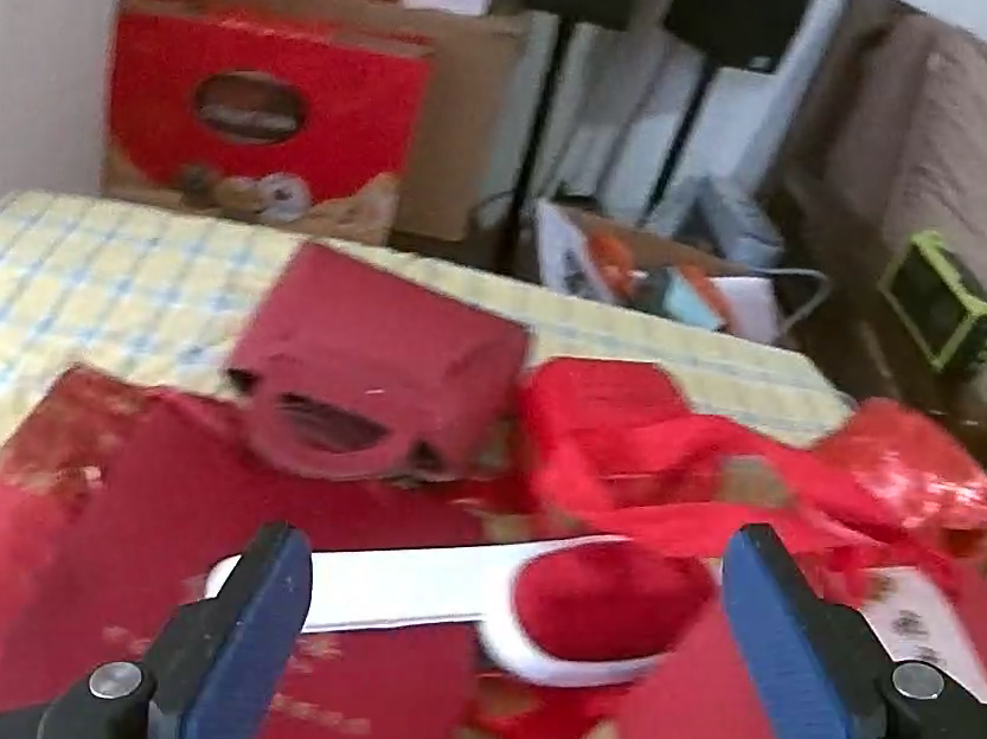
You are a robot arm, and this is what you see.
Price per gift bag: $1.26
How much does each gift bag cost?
$1.26 each
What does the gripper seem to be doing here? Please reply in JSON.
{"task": "reaching to grasp the white-handled item with the red pad"}
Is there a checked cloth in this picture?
Yes, a pale yellow cloth with blue checks covers the surface.
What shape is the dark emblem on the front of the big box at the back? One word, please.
Oval
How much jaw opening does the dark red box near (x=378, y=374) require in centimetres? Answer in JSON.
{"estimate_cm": 11.8}
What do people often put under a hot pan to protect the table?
A trivet
